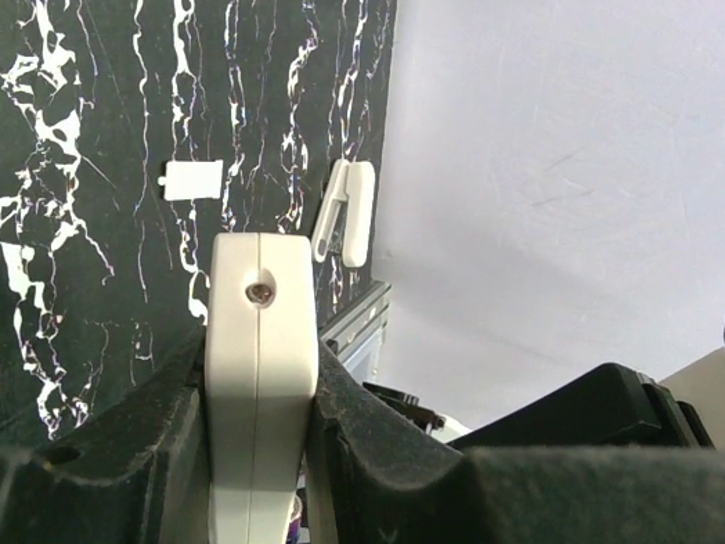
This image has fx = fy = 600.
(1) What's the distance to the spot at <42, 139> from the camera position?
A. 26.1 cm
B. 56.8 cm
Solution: A
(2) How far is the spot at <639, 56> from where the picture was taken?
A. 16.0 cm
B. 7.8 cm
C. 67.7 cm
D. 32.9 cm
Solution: C
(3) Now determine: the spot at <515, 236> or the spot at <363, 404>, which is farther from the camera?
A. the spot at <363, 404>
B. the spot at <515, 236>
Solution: B
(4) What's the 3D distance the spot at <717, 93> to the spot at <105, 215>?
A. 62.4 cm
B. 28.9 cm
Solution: A
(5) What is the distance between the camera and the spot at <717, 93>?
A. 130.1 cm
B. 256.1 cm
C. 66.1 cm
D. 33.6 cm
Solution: C
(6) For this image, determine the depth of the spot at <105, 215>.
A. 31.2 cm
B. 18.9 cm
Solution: A
